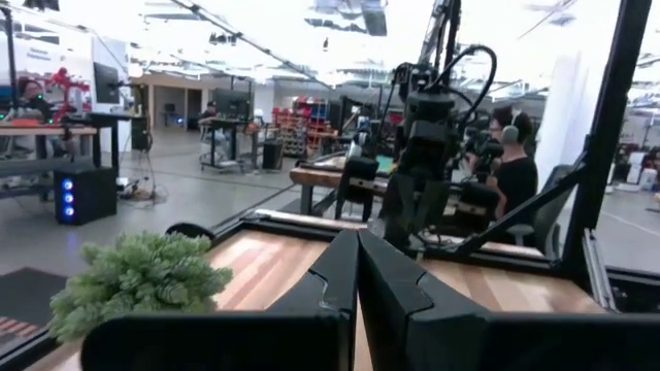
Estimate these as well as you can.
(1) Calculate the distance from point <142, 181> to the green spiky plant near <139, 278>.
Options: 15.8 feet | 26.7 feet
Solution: 15.8 feet
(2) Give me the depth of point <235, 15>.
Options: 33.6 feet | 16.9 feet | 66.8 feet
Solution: 16.9 feet
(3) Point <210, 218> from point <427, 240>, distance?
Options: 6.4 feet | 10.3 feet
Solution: 10.3 feet
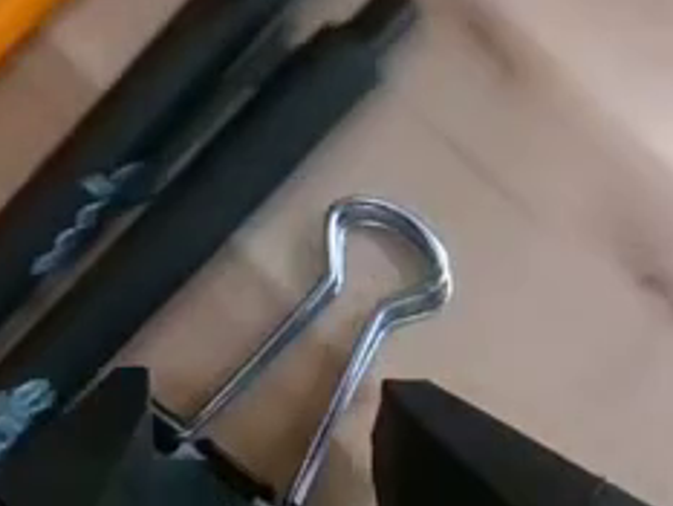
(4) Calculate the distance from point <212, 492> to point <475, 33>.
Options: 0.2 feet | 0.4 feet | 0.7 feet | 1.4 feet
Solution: 0.2 feet
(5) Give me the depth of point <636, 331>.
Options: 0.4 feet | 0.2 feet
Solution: 0.4 feet
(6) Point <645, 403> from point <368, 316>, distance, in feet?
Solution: 0.1 feet
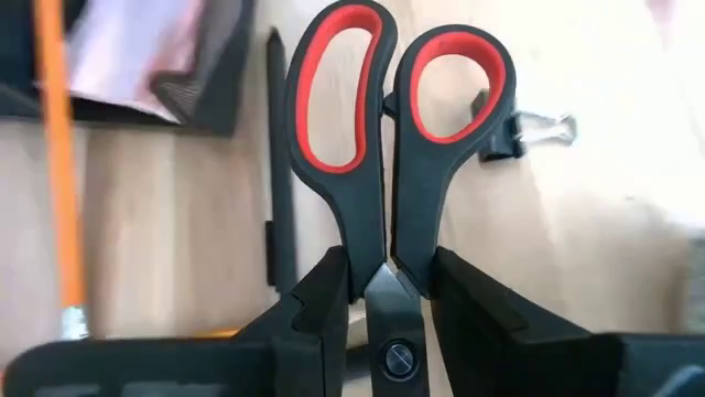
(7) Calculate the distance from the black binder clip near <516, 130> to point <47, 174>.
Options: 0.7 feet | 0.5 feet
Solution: 0.7 feet
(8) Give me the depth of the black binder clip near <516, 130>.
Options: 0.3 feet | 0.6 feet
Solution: 0.6 feet
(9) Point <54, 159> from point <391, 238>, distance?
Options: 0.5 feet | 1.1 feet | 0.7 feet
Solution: 0.5 feet
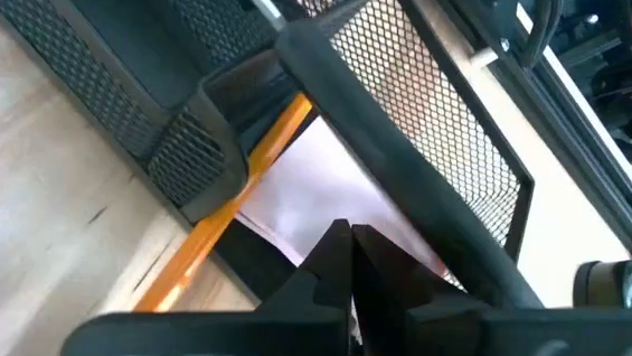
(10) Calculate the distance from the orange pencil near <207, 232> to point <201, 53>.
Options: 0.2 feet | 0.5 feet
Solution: 0.2 feet
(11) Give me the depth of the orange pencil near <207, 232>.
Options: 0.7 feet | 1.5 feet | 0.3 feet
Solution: 0.3 feet
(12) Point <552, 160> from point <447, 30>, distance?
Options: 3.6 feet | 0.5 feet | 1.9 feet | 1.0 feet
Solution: 0.5 feet
